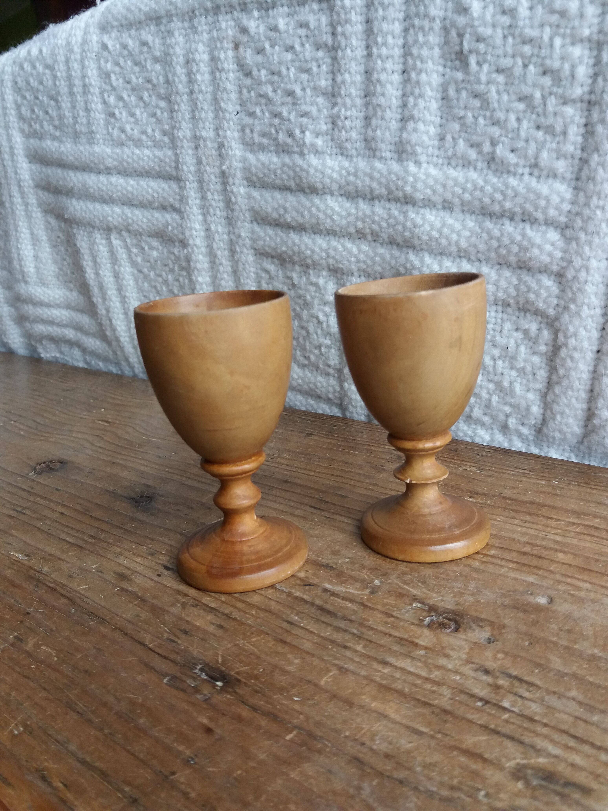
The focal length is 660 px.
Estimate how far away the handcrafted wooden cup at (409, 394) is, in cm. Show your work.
Opposite edges: (408, 275), (431, 562)
Real span ≈ 10.9 cm
Span in pixels = √((431 - 408)² + (562 - 275)²) = 288 px
Distance from the camera = focal length × real span / span in pixels = 660 × 10.9 / 288 = 25.0 cm
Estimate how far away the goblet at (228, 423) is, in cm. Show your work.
Opposite edges: (207, 291), (245, 592)
Real span ≈ 11.2 cm
Span in pixels = √((245 - 207)² + (592 - 291)²) = 303 px
Distance from the camera = focal length × real span / span in pixels = 660 × 11.2 / 303 = 24.4 cm
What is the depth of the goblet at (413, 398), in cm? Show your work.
Opposite edges: (408, 275), (437, 562)
Real span ≈ 10.9 cm
Span in pixels = √((437 - 408)² + (562 - 275)²) = 288 px
Distance from the camera = focal length × real span / span in pixels = 660 × 10.9 / 288 = 25.0 cm
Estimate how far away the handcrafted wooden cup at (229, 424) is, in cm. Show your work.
Opposite edges: (209, 292), (252, 589)
Real span ≈ 11.2 cm
Span in pixels = √((252 - 209)² + (589 - 292)²) = 300 px
Distance from the camera = focal length × real span / span in pixels = 660 × 11.2 / 300 = 24.6 cm
